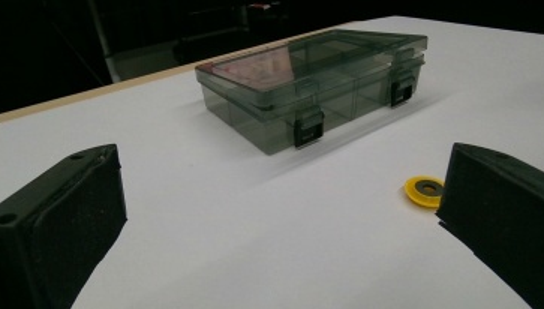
So how far away from us is the spot at pixel (x=209, y=39) in this picture, in m? Round it. Number only.

1.46

Report the depth value at the spot at pixel (x=228, y=285). Use m. Round it. Number only.

0.17

What depth would a depth sensor at the camera report for the spot at pixel (x=316, y=179), in m? Round it. Number only.

0.24

distance from camera to the spot at pixel (x=289, y=161), in m? Round it. Number only.

0.26

